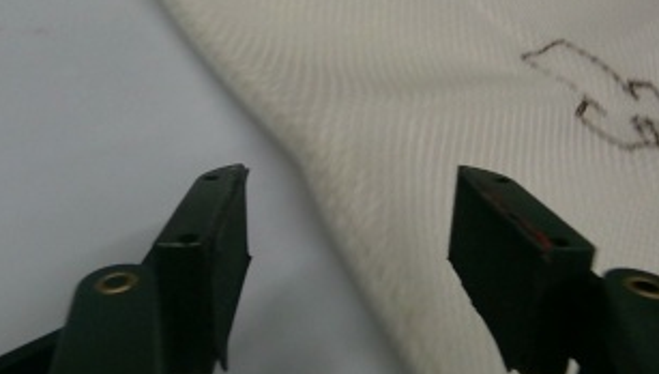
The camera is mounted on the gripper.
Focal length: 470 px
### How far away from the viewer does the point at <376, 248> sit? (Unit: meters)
About 0.135 meters.

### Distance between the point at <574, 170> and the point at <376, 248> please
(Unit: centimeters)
Estimated: 9.6 centimeters.

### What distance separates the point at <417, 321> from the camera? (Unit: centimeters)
Estimated at 11.0 centimeters.

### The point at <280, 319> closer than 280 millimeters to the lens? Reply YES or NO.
YES

